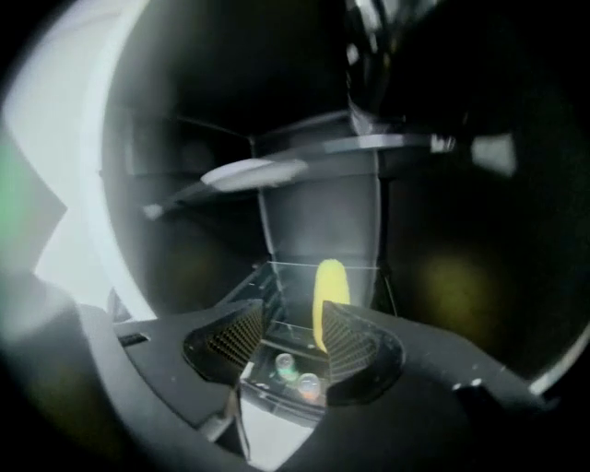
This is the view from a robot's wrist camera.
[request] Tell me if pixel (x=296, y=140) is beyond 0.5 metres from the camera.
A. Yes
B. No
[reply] B
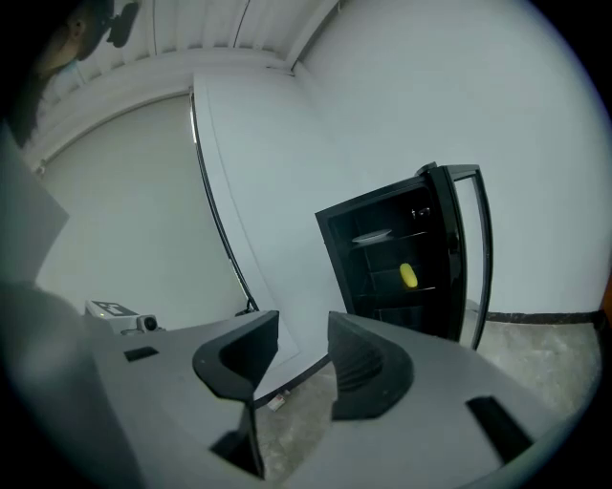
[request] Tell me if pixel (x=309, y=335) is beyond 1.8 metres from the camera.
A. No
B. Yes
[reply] A
